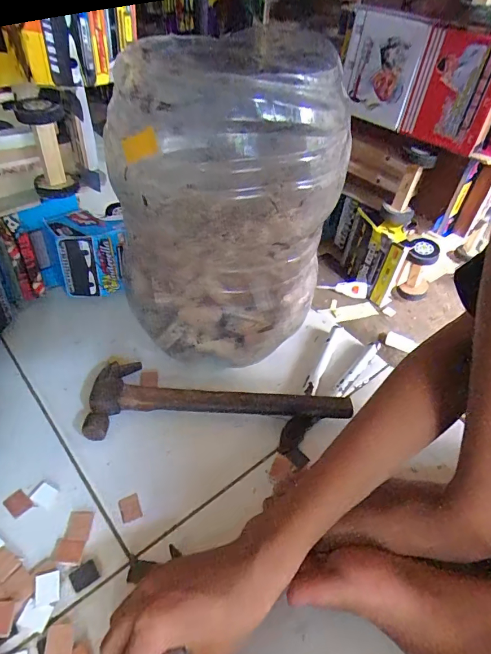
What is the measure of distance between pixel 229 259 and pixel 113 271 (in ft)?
0.825

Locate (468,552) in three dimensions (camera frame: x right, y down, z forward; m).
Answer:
(0.190, 0.193, 0.360)

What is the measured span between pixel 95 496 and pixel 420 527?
30.7cm

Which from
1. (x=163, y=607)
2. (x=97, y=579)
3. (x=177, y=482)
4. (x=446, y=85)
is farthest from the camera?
(x=446, y=85)

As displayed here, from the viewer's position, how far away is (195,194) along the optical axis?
13.56 inches

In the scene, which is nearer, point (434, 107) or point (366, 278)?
point (434, 107)

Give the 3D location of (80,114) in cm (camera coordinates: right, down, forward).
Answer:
(-18.9, -24.4, 48.4)

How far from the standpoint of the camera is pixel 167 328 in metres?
0.473

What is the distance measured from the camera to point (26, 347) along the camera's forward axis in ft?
1.815

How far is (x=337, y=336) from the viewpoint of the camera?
59.5 centimetres

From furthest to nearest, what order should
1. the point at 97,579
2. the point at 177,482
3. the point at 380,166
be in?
the point at 380,166, the point at 177,482, the point at 97,579

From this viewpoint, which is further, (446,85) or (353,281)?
(353,281)

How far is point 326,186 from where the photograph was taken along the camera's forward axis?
384 mm

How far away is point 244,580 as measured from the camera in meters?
0.310

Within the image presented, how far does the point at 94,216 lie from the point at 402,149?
536 millimetres

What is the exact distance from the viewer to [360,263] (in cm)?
86.4

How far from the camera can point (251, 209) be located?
356mm

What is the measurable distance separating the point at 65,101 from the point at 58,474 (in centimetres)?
40.3

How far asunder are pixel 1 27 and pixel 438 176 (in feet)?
2.217

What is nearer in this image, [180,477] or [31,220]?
[180,477]

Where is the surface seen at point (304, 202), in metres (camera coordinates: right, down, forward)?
(0.052, -0.110, 0.371)

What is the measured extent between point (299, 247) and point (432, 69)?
0.473 metres

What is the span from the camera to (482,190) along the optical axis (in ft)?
2.447
